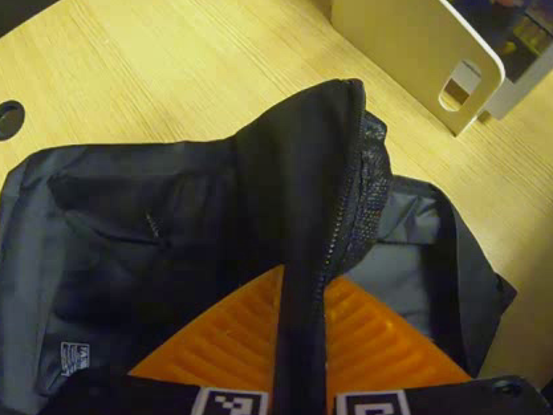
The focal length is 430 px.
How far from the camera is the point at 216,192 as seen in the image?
0.37m

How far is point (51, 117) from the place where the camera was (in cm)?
46.7

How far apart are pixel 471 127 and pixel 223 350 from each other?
45.0 cm

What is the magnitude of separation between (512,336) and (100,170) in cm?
46.4

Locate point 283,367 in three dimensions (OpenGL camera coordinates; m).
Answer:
(0.001, -0.044, -0.096)

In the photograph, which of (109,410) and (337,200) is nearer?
(109,410)

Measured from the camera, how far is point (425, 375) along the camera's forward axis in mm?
89

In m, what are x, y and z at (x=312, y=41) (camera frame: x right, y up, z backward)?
(0.044, 0.229, -0.481)

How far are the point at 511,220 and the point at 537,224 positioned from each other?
0.04 meters

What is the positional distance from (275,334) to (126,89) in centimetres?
44.9

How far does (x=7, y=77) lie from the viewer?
47.9 cm

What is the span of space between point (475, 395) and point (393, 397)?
0.056ft

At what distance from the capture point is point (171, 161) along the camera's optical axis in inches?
14.61

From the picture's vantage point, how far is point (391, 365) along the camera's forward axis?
0.310ft

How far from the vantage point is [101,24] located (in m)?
0.49

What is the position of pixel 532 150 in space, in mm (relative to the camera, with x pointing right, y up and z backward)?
(310, 63, -445)

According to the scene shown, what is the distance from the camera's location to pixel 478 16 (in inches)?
12.61

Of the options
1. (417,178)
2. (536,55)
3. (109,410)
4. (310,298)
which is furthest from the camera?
(417,178)

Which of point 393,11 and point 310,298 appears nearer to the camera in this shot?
point 310,298

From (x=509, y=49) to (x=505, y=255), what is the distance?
24.9 cm

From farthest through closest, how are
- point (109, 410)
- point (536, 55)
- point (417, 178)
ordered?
point (417, 178)
point (536, 55)
point (109, 410)

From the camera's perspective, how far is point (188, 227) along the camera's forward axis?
14.49 inches
